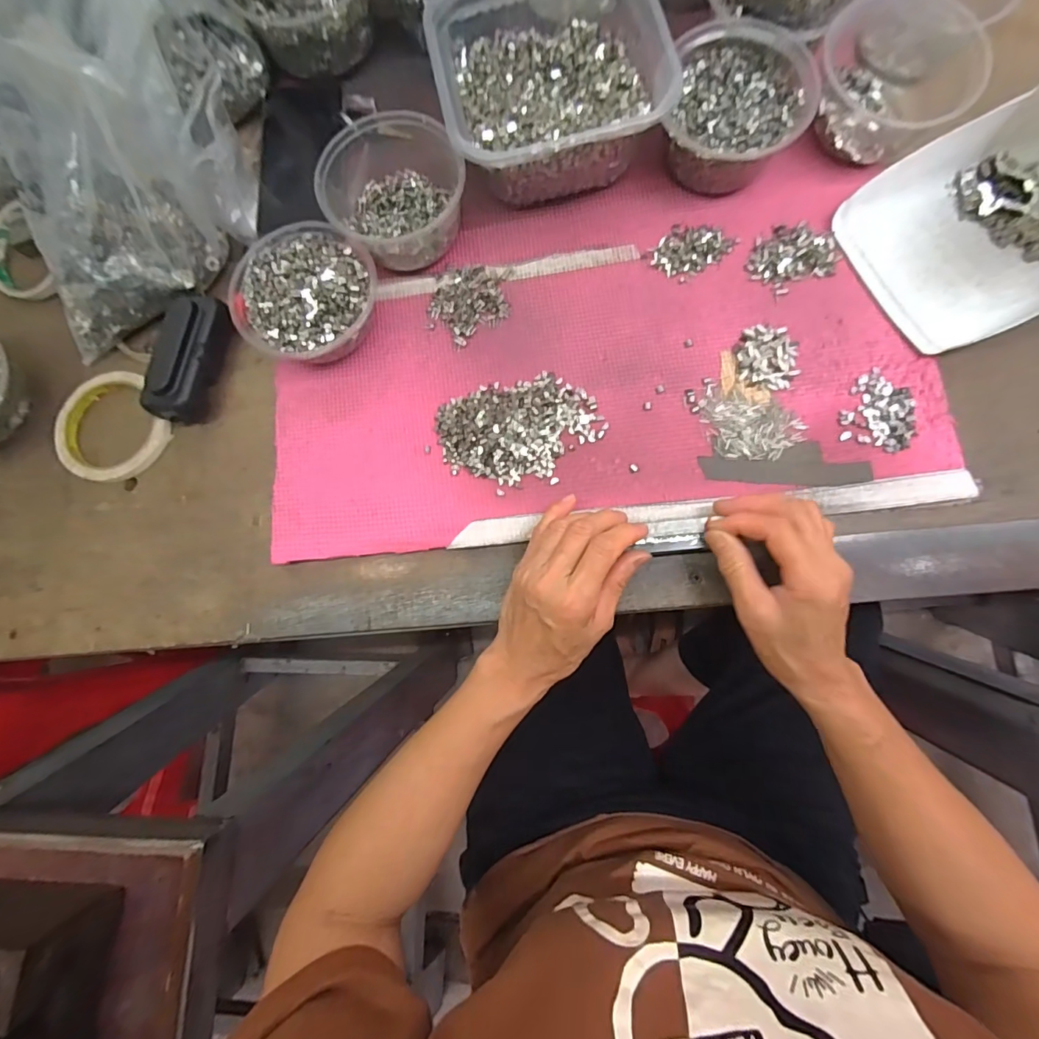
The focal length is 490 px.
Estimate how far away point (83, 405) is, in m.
0.41
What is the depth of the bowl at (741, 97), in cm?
38.9
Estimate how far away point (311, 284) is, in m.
0.38
